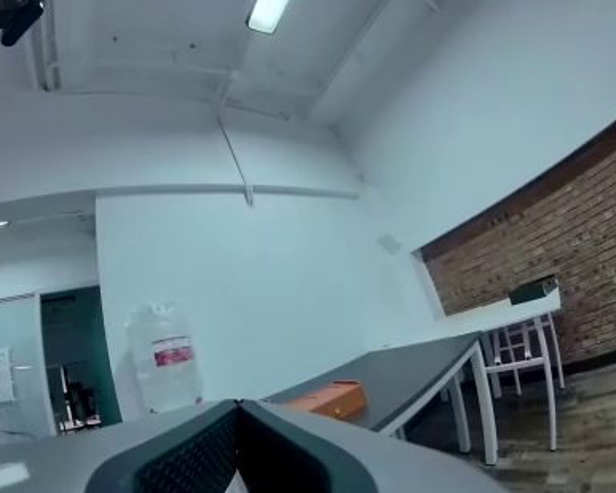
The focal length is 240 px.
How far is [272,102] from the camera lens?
87.06 inches

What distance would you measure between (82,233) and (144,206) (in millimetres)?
2162

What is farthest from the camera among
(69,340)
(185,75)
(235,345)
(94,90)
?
(69,340)

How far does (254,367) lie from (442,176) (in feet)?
6.445

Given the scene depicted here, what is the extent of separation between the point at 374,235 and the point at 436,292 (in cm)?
76.1

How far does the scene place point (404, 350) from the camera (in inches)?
50.57

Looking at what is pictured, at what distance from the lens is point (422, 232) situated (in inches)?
82.46

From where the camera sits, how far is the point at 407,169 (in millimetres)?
2137

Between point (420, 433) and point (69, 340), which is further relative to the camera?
point (69, 340)

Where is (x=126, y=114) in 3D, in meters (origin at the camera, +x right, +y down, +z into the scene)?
(-1.260, -1.063, 1.397)

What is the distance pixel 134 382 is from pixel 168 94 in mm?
2164

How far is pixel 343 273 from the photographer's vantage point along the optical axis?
1826 mm

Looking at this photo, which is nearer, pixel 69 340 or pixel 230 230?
pixel 230 230

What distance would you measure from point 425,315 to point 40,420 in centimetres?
406.1

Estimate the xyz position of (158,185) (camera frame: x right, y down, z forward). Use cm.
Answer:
(-86.8, -39.9, 126.8)

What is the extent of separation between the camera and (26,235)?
1.775 meters

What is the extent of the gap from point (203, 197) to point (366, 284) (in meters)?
1.355

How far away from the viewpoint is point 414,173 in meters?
2.096

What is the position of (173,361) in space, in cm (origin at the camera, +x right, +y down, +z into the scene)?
(-46.9, 40.7, 69.9)

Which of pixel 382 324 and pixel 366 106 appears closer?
pixel 382 324

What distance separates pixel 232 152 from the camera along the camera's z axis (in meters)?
1.726

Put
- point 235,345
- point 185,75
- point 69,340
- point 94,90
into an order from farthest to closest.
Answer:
point 69,340 → point 185,75 → point 94,90 → point 235,345

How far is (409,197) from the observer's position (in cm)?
215.8
